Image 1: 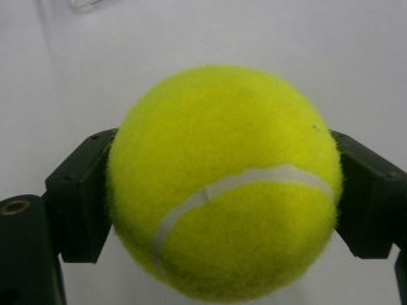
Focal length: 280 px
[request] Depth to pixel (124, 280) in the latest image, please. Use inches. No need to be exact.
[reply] Close to 6 inches.
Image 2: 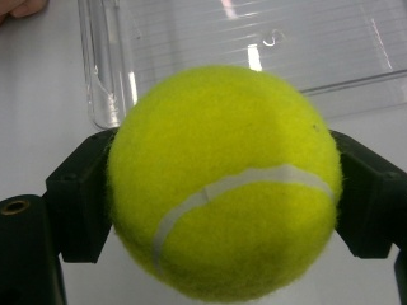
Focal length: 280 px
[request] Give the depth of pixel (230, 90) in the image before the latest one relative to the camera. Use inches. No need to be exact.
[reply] I'd say 3 inches.
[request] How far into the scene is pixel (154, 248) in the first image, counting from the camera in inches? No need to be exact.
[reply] The depth is 3 inches.
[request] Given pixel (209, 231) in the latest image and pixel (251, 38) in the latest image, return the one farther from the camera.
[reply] It would be pixel (251, 38) in the latest image.
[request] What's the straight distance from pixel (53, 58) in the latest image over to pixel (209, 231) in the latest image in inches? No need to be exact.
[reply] Straight line: 10 inches.
